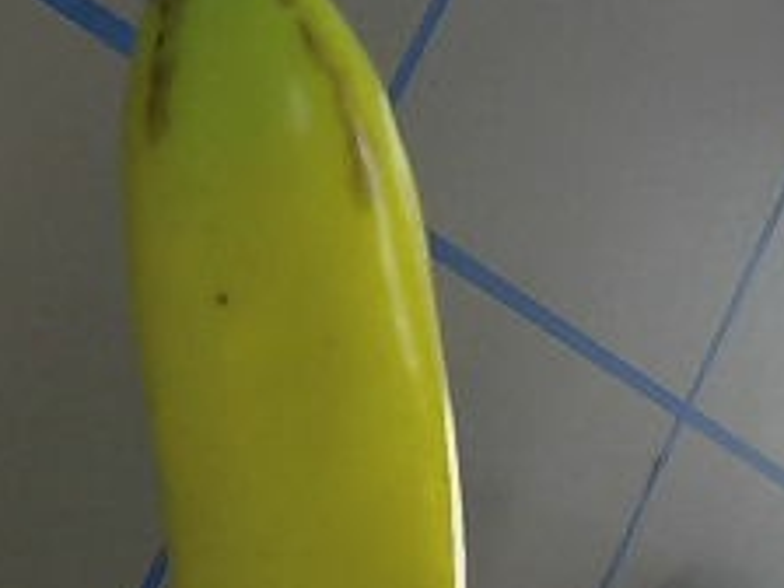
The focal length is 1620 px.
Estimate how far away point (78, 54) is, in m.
0.542
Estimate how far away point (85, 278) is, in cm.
57.5
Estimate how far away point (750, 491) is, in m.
1.081
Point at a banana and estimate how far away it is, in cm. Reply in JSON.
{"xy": [281, 285], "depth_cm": 17.1}
